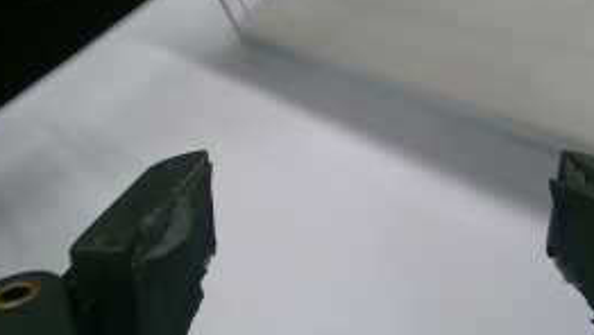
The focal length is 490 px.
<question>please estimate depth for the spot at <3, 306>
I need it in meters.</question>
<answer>roughly 0.066 m</answer>
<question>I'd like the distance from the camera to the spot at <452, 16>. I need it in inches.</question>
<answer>roughly 13.5 in</answer>
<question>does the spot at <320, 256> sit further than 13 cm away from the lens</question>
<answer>yes</answer>
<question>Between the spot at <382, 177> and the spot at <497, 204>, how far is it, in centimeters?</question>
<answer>roughly 7.0 cm</answer>
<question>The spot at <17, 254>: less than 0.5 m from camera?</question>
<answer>yes</answer>
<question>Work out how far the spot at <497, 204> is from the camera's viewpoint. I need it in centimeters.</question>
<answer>roughly 25.2 cm</answer>
